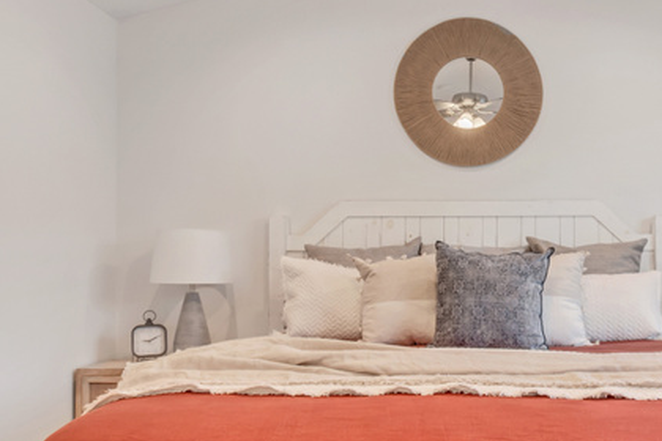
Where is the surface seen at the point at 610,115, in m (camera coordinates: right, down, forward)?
(1.44, -0.54, 3.45)

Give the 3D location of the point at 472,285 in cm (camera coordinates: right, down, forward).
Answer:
(52, 24, 249)

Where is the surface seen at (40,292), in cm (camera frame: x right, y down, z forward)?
(-117, 32, 321)

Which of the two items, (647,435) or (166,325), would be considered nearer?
(647,435)

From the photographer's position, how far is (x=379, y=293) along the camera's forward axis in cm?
277

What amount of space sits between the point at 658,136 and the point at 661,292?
0.81 metres

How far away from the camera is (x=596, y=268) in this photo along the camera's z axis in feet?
9.70

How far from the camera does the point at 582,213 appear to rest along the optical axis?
3.39 meters

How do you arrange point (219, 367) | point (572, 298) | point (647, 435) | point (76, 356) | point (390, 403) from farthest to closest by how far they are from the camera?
point (76, 356), point (572, 298), point (219, 367), point (390, 403), point (647, 435)

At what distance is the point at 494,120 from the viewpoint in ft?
11.6

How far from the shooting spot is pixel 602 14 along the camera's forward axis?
3.49 m

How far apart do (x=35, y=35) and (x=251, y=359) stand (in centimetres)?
192

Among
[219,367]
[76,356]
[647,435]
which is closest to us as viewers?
[647,435]

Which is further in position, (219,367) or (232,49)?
(232,49)

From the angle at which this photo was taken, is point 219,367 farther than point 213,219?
No

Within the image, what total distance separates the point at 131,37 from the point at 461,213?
1.89m

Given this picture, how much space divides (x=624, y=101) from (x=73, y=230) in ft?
8.89

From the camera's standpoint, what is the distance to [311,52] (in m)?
3.74

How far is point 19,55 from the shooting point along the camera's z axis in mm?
3169

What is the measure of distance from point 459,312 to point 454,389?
2.49 ft

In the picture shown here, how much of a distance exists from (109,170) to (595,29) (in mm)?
2543

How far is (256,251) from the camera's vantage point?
3708mm

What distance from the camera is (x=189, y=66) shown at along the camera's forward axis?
12.6ft
